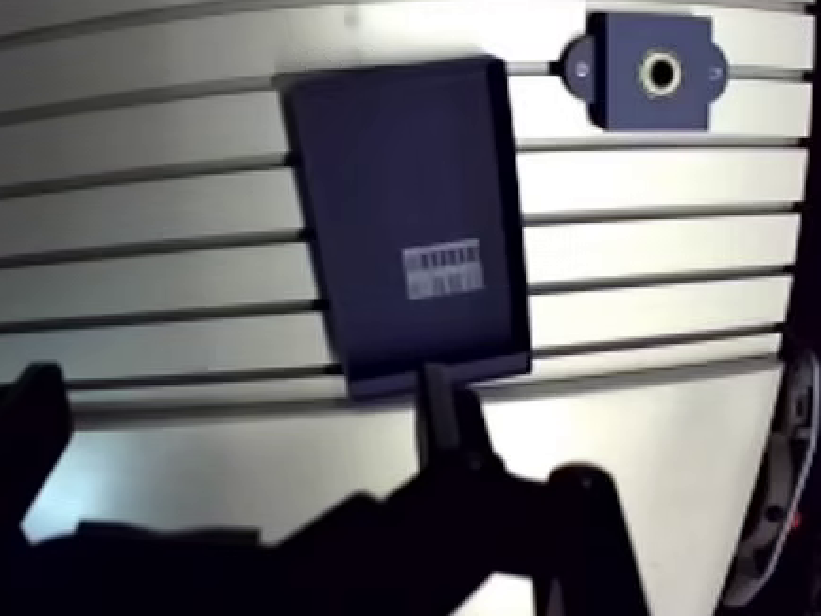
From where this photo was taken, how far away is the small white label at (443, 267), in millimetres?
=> approximately 472 millimetres
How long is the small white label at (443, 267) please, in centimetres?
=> approximately 5.0 centimetres
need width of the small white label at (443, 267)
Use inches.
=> approximately 1.4 inches
